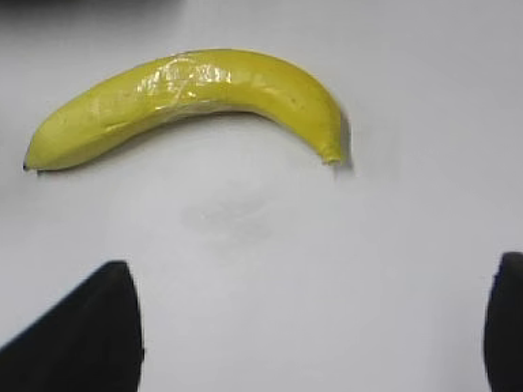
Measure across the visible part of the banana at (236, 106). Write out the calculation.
Physical span ~ 15.6 cm
Edges: (56, 111), (335, 104)
Apparent span = sqrt((335 - 56)**2 + (111 - 104)**2) = 279 px
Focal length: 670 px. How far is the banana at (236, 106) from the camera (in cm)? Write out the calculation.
Distance = focal length * physical span / apparent span = 670 * 15.6 / 279 = 37.5 cm
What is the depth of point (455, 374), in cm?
35.2
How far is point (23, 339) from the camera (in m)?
0.09
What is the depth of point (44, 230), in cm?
39.3
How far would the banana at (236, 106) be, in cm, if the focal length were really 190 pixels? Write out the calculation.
Distance = focal length * physical span / apparent span = 190 * 15.6 / 279 = 10.6 cm
